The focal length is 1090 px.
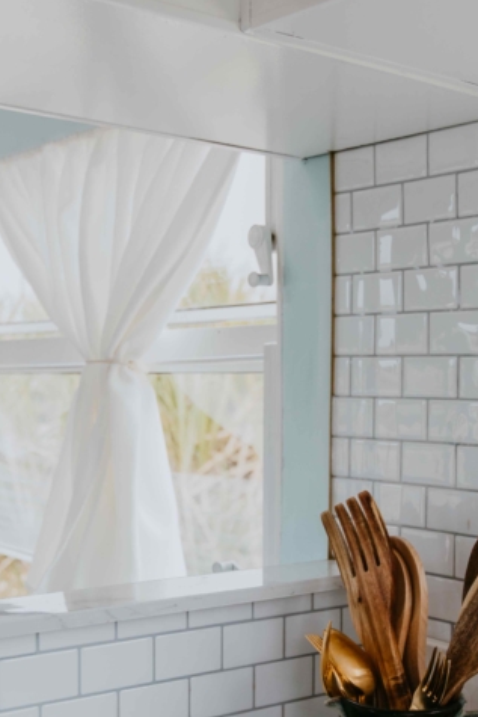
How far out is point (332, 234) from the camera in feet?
4.96

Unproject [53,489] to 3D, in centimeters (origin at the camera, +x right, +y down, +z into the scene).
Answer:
(-42, 30, 245)

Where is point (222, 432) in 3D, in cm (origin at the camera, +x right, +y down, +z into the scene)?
(-3, 15, 217)

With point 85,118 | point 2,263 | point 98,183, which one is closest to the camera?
point 85,118

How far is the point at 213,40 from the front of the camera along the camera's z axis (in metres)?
1.00

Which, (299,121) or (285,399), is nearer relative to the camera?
(299,121)

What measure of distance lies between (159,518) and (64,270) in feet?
2.06

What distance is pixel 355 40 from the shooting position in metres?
0.99

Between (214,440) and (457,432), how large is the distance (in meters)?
0.94

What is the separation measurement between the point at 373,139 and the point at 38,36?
21.7 inches

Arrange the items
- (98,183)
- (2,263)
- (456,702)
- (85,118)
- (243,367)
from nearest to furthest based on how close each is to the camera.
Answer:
(456,702), (85,118), (243,367), (98,183), (2,263)

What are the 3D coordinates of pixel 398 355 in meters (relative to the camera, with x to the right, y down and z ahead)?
(0.21, 0.00, 1.41)

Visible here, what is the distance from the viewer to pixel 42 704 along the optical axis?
44.1 inches

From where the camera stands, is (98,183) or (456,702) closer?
(456,702)

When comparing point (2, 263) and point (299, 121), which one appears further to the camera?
point (2, 263)

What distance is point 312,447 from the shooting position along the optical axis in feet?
5.00

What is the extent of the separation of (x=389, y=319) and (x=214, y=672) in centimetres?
50

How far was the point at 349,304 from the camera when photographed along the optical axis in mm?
1488

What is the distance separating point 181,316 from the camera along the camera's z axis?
2.26 metres

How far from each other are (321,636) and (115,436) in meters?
1.02

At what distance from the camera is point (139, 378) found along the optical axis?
7.55ft

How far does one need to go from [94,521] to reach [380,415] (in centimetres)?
99

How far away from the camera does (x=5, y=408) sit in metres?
3.02
